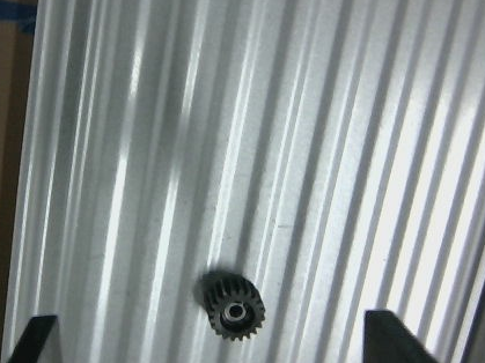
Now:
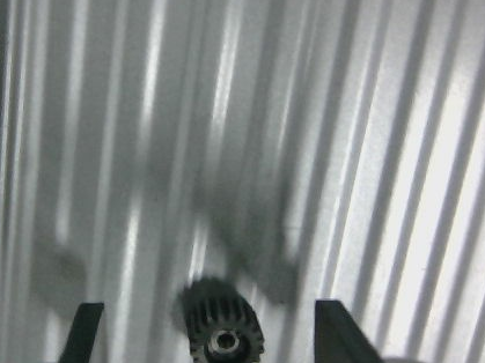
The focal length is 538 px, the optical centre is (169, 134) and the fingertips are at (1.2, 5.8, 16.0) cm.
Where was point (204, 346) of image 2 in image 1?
[219, 314]
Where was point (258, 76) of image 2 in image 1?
[265, 112]
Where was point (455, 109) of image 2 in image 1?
[409, 139]
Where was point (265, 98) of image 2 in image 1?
[269, 128]
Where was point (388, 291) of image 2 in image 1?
[358, 277]
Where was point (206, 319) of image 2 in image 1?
[222, 294]
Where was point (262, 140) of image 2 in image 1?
[266, 159]
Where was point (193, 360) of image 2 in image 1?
[211, 325]
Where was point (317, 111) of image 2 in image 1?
[307, 138]
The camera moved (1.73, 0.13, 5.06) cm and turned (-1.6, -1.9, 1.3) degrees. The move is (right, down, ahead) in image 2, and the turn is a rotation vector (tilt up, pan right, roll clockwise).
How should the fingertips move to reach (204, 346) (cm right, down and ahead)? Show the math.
Same point in image 1: (219, 314)
Lens distortion: small
Corrected for the turn = (219, 314) rotated by (1.6, 1.9, -1.3) degrees = (240, 297)
Disparity in y = 297 - 346 = -49 px
Pixels from centre = 297 - 134 = 163 px
Depth = (focal length · move down - pixels from centre · move ahead) / disparity = (538 · 0.13 - 163 · 5.06) / (-49) = (69.94 - 824.78) / (-49) = -754.84 / (-49) = 15.4 cm
Right of the camera = (x - centre x) · depth / focal length = (204 - 169) · 15.4 / 538 = 1.0 cm
Down from the camera = (y - centre y) · depth / focal length = (346 - 134) · 15.4 / 538 = 6.1 cm
From the fingertips = (right, down, depth) - fingertips = (1.0, 6.1, 15.4) - (1.2, 5.8, 16.0) = (-0.2, 0.3, -0.6) cm
Between the fingers? yes
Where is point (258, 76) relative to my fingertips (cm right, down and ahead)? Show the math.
Same point in image 1: (265, 112)
Lens distortion: small
Corrected for the turn = (265, 112) rotated by (1.6, 1.9, -1.3) degrees = (283, 94)
Disparity in x = 283 - 258 = 25 px
Pixels from centre = 283 - 169 = 114 px
Depth = (focal length · move right - pixels from centre · move ahead) / disparity = (538 · 1.73 - 114 · 5.06) / 25 = (930.74 - 576.84) / 25 = 353.9 / 25 = 14.2 cm
Right of the camera = (x - centre x) · depth / focal length = (258 - 169) · 14.2 / 538 = 2.3 cm
Down from the camera = (y - centre y) · depth / focal length = (76 - 134) · 14.2 / 538 = -1.5 cm
From the fingertips = (right, down, depth) - fingertips = (2.3, -1.5, 14.2) - (1.2, 5.8, 16.0) = (1.1, -7.3, -1.8) cm
Between the fingers? no
